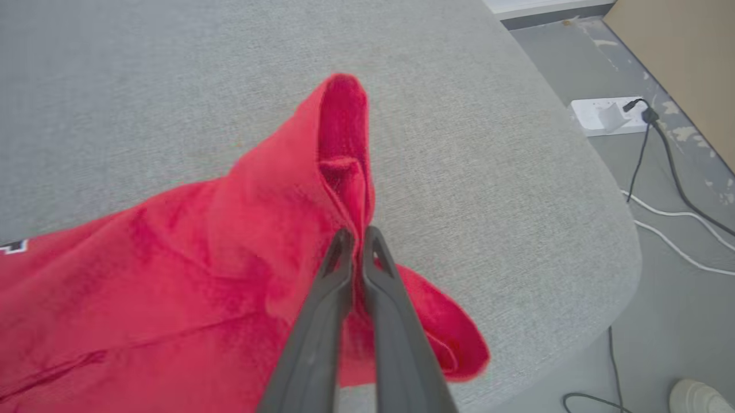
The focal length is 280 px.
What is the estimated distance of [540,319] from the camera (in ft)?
0.579

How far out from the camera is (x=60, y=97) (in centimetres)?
18.5

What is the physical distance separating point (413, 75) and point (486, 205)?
11.9 cm

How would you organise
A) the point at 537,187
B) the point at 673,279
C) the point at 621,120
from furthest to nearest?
1. the point at 621,120
2. the point at 673,279
3. the point at 537,187

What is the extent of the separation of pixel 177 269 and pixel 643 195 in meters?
0.834

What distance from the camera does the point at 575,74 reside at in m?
0.699

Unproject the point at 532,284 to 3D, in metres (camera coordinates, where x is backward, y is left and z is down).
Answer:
(-0.183, -0.108, 0.038)

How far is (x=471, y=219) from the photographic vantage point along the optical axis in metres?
0.189

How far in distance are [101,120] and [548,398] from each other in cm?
67.7

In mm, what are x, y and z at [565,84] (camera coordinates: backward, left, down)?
(-683, -491, -354)

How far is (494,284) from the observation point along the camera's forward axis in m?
0.180

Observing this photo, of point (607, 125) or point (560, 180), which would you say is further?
point (607, 125)

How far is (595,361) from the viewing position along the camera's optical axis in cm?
48.7

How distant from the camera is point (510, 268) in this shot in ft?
0.604

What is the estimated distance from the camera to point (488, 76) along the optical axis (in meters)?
0.237

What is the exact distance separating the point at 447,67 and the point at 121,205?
0.841 ft

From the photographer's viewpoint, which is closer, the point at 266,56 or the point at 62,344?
the point at 62,344
